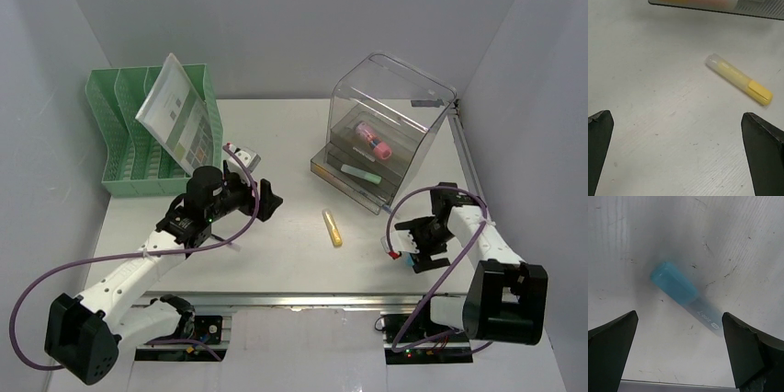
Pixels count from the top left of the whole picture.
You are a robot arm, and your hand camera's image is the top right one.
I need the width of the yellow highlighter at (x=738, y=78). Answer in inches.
I'd estimate 0.9 inches.
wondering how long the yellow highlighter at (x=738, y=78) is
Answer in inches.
Around 4.7 inches, longest side.
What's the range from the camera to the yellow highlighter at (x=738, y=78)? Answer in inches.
Close to 14.6 inches.
